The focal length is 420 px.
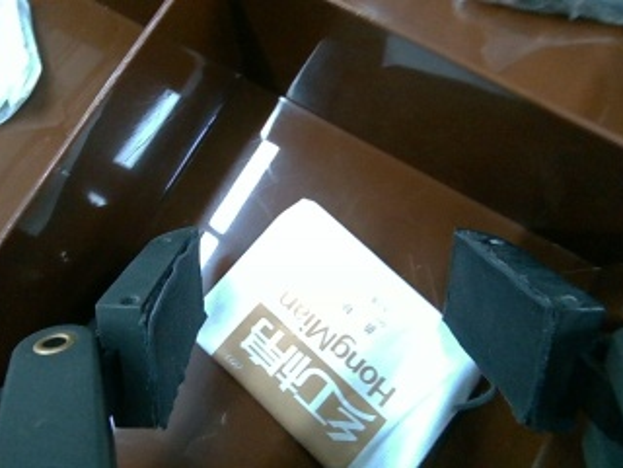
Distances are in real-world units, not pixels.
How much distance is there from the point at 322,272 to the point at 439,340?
0.035m

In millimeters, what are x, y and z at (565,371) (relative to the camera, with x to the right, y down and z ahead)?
(39, 21, 67)

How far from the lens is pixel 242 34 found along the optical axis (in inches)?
4.19

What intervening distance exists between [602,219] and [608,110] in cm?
4.9

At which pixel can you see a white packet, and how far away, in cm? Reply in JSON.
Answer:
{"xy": [312, 332], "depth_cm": 11.0}

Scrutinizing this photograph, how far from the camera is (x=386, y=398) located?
107 millimetres

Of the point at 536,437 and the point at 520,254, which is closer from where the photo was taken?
the point at 520,254

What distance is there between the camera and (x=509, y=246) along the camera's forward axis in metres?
0.086

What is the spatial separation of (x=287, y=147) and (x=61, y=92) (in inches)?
2.85

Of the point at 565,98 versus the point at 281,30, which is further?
the point at 565,98

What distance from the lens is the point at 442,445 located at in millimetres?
110

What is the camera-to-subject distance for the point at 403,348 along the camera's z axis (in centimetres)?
10.9

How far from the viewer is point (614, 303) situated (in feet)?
0.352

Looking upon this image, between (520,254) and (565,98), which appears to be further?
(565,98)

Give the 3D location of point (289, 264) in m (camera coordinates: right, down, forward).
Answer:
(-0.006, 0.008, 0.113)

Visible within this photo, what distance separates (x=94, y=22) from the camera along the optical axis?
0.130m

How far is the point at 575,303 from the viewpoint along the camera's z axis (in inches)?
2.58

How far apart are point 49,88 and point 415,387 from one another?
137 mm
